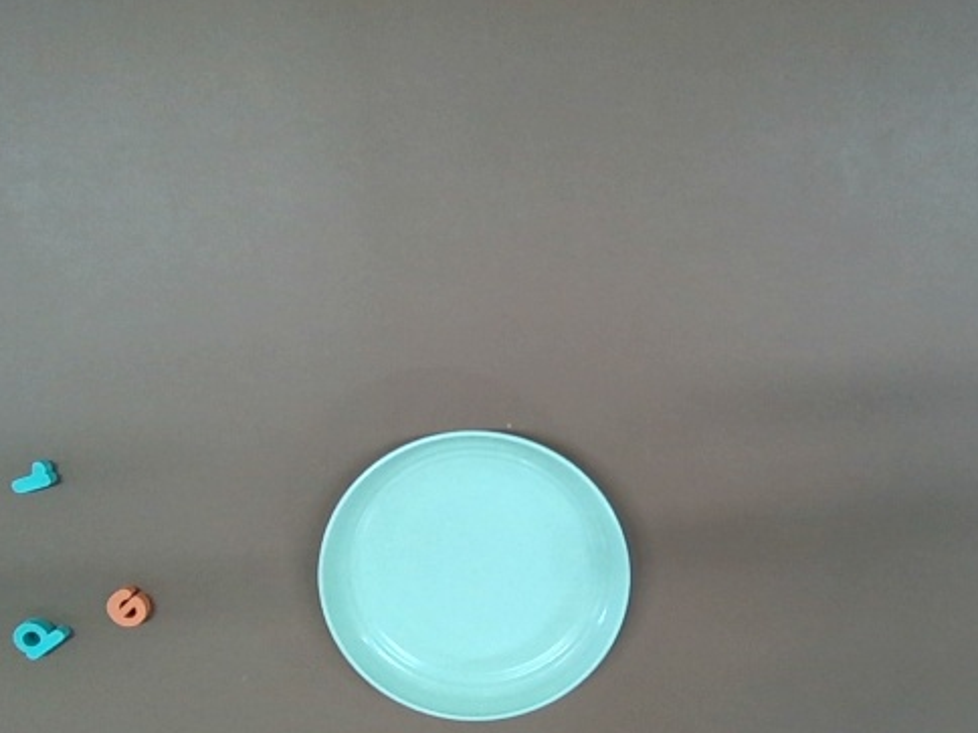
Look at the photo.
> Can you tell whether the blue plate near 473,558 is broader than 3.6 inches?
yep
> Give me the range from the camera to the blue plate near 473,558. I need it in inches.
20.0
